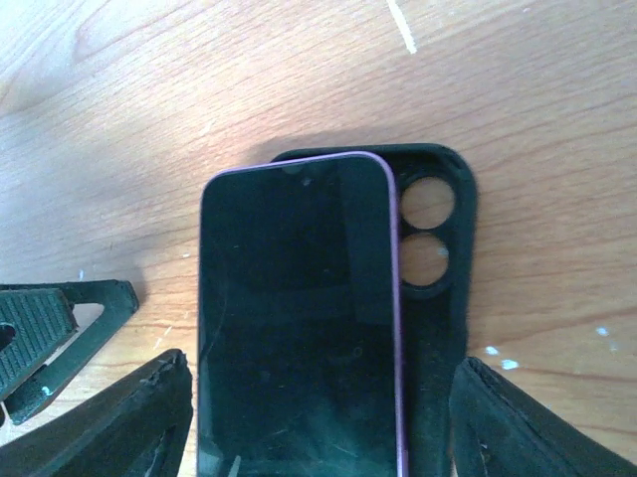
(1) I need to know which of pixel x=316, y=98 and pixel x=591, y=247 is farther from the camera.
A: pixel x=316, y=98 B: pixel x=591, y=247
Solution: A
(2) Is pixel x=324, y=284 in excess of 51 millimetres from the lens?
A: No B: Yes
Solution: B
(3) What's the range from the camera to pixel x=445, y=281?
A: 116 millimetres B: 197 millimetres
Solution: A
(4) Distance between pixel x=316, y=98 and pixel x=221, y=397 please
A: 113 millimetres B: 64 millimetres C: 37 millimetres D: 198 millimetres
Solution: A
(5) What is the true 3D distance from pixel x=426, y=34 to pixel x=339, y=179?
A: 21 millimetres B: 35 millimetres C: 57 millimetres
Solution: C
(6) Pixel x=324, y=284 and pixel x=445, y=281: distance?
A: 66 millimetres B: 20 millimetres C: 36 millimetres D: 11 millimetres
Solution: C
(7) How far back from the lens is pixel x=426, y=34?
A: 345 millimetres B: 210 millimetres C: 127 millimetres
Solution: C
